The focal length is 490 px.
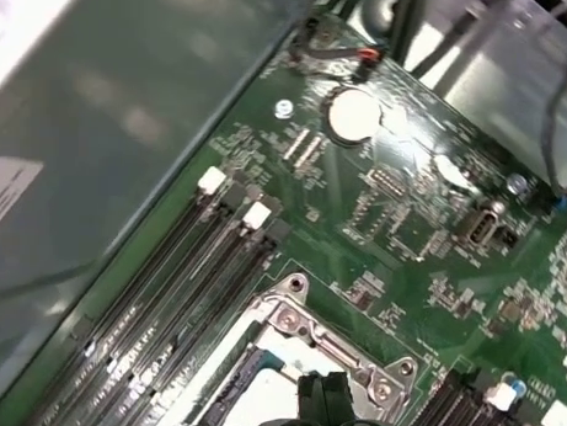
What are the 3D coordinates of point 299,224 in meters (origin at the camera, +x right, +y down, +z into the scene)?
(0.006, 0.005, 0.196)

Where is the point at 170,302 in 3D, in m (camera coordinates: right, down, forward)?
(-0.044, 0.035, 0.191)

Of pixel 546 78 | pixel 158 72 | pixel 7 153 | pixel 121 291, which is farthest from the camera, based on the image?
pixel 546 78

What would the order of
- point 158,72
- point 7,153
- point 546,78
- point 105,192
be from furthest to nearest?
point 546,78, point 105,192, point 158,72, point 7,153

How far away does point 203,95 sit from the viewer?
15.8 cm

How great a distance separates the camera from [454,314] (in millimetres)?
199

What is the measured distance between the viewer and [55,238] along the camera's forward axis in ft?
0.415

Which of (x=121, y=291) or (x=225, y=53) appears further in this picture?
(x=121, y=291)

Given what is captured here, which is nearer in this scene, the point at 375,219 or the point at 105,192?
the point at 105,192

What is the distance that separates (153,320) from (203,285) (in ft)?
0.078

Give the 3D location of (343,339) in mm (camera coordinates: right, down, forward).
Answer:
(24, 50, 193)

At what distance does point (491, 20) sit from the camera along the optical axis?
0.215m

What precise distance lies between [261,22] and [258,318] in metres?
0.108

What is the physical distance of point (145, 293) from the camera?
19.0 centimetres

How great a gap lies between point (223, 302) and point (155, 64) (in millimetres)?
109

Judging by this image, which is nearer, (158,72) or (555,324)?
(158,72)

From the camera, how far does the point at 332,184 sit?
19.7cm

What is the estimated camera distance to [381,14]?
0.701 ft

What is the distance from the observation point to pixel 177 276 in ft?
0.625

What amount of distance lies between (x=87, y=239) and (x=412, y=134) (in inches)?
5.10

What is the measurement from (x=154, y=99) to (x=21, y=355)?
125mm

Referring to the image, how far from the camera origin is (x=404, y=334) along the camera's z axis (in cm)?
19.8

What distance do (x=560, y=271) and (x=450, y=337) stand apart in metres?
0.055
